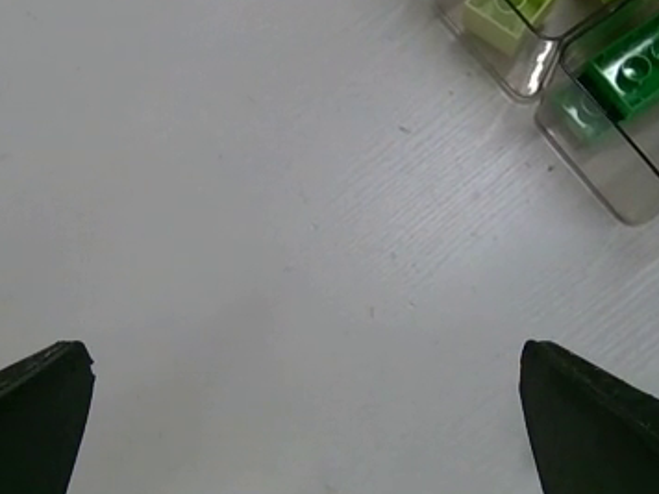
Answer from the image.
Q1. Pixel (121, 374) — depth, in centimetres?
A1. Somewhere near 34.6 centimetres.

Q2. What's the spatial distance between pixel (121, 374) and pixel (626, 21), in centimetres?
A2. My estimate is 28.2 centimetres.

Q3. Depth reading at pixel (223, 145), in centimetres?
A3. Maybe 36.9 centimetres.

Q4. For this image, determine the depth of pixel (652, 400). Answer in centimetres.
A4. Estimated at 10.6 centimetres.

Q5. How far does the camera sit from pixel (484, 404), in centimetres?
A5. 32.7 centimetres from the camera.

Q6. Please tell me the depth of pixel (250, 332) as seen from the camera. Answer in centimetres.
A6. 34.5 centimetres or so.

